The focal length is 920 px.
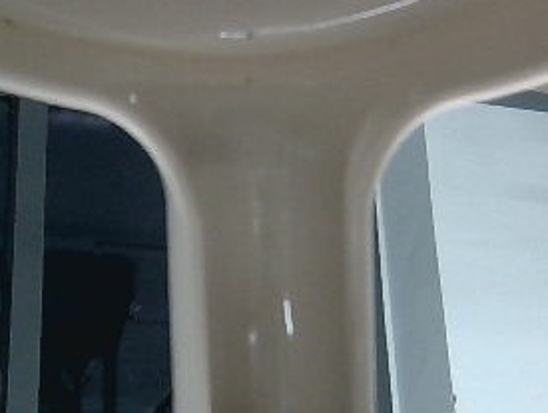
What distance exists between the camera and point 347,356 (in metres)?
0.137

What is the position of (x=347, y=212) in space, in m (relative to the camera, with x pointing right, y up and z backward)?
(0.011, -0.001, -0.143)

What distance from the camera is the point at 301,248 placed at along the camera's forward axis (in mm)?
140

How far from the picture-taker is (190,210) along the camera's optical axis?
14.1 cm

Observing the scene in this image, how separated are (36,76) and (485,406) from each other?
1.534 meters

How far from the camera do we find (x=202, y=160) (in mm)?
143

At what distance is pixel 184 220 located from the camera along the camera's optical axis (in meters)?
0.142

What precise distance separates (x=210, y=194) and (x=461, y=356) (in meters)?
1.536

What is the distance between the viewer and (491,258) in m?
1.722

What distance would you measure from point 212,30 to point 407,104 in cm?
4.9

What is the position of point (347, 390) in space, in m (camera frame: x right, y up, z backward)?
(0.011, -0.027, -0.135)

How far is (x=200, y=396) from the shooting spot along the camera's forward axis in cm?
13.5

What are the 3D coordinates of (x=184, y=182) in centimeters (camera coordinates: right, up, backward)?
(-1.4, 0.4, -14.3)

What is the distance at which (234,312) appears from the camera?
0.449 feet

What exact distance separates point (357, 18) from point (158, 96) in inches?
1.97

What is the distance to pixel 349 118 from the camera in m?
0.147
